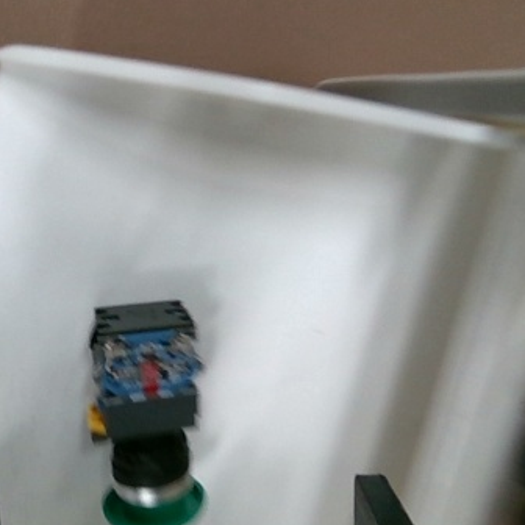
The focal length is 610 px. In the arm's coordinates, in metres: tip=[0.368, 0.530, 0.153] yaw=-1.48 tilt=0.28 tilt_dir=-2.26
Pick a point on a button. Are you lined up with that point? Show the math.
Button: at (146, 413)
Spot straight below the gripper: (143, 349)
Offset right in the image ≈ -0.001 m
Offset up in the image ≈ -0.023 m
Image right, in the arm's axes = (cos(yaw), sin(yaw)) = (cos(-1.48), sin(-1.48)) = (0.091, -0.996)
Image up, in the arm's axes = (-sin(yaw), cos(yaw)) = (0.996, 0.091)
Move = offset right · image right + offset up · image up = -0.001 · (0.091, -0.996) + (-0.023) · (0.996, 0.091) = (-0.023, -0.001) m
Target = tip + move = (0.368, 0.530) + (-0.023, -0.001) = (0.345, 0.529) m
Length of the move = √((-0.023)² + (-0.001)²) = 0.023 m
Lined up (within 0.02 m)? 0.023 ≥ 0.02, so no
